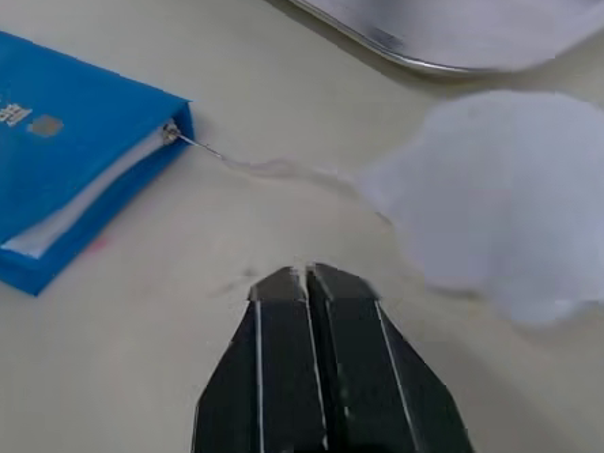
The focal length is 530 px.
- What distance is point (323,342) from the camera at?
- Roughly 3 in from the viewpoint.
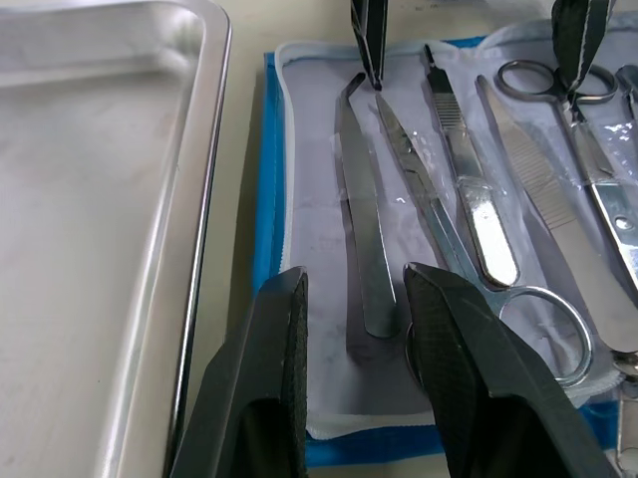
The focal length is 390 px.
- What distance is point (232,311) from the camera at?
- Roughly 5 in from the viewpoint.
